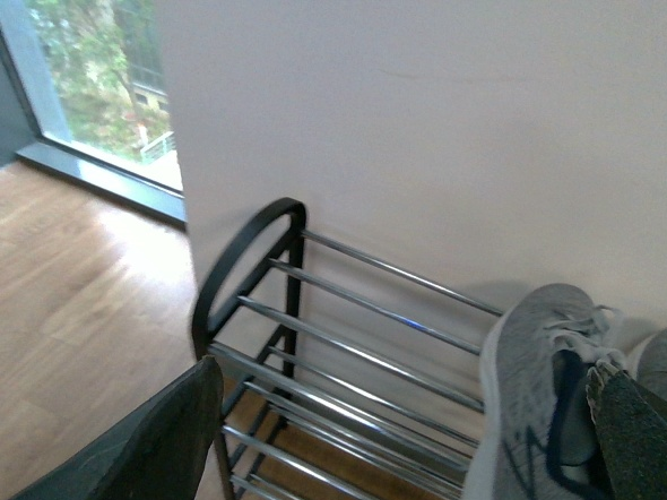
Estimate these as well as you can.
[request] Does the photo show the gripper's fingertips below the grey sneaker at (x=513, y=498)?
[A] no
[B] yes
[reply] A
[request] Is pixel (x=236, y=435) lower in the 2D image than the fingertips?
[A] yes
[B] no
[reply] A
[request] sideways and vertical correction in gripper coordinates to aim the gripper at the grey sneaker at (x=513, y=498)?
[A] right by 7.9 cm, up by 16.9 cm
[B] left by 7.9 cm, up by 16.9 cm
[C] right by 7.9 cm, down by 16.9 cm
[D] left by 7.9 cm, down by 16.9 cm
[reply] C
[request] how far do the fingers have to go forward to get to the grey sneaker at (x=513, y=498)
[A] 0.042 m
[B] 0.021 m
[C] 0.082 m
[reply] C
